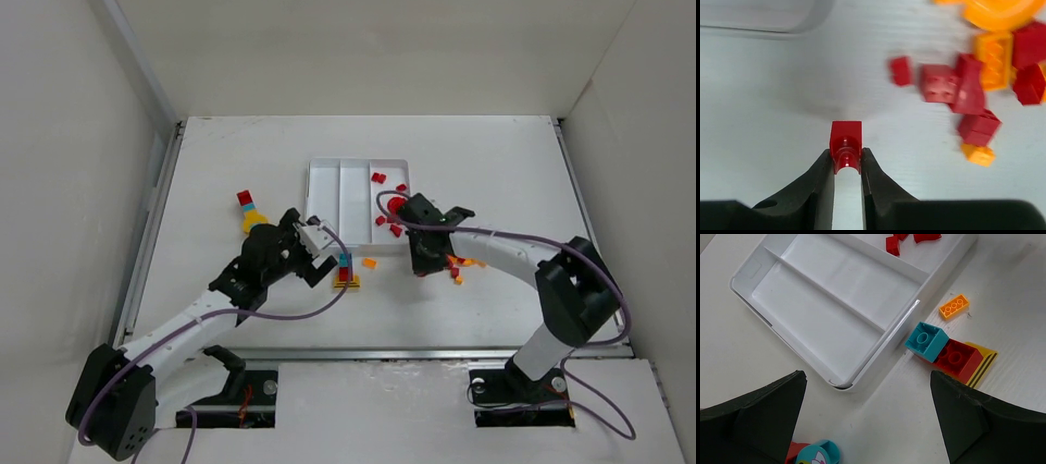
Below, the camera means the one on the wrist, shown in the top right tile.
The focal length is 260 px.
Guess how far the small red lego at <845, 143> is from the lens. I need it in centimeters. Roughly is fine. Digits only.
14
